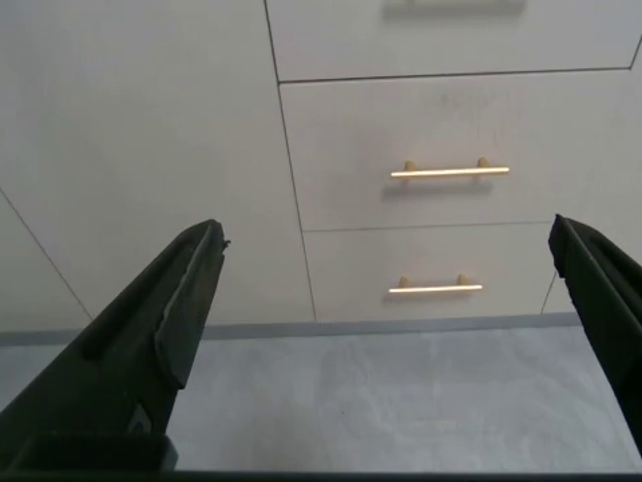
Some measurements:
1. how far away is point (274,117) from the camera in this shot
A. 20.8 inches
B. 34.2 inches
A. 20.8 inches
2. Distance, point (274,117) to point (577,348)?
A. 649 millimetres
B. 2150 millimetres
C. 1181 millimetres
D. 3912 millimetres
A. 649 millimetres
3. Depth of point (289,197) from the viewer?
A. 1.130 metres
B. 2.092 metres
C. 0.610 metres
C. 0.610 metres
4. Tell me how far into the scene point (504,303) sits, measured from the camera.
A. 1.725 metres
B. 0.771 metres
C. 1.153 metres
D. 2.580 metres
B. 0.771 metres
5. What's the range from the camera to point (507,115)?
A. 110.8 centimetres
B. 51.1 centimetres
B. 51.1 centimetres
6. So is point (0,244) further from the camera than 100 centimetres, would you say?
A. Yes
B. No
B. No
